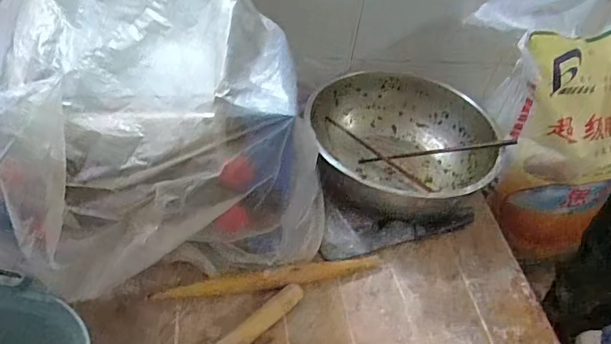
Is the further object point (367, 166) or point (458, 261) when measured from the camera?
point (367, 166)

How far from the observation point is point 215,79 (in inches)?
18.02

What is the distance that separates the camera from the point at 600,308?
3.494 ft

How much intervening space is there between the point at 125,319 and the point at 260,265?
173 millimetres

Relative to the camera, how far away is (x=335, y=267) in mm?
618

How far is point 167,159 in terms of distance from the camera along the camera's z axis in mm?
449

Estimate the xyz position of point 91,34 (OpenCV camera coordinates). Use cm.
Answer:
(-22.8, -14.6, 48.5)

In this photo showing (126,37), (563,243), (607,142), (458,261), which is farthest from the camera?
(563,243)

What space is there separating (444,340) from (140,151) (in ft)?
1.398

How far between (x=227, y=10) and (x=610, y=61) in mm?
697

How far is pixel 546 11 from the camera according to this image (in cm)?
83.4

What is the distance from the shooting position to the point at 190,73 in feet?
1.567

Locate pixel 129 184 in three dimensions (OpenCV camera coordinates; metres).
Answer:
(-0.175, 0.013, 0.453)

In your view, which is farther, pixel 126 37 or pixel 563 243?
pixel 563 243

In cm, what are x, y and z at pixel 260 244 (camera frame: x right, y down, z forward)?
(-5.9, 9.4, 59.5)

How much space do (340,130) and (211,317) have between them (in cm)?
37.4

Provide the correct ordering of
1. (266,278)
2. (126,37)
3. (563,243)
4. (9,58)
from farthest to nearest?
(563,243), (266,278), (126,37), (9,58)

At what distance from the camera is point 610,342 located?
2.688 feet

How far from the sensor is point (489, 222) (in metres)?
0.716

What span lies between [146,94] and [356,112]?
17.05 inches

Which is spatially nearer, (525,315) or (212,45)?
(212,45)

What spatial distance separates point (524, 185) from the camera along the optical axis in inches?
34.21

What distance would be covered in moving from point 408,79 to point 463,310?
0.403 metres
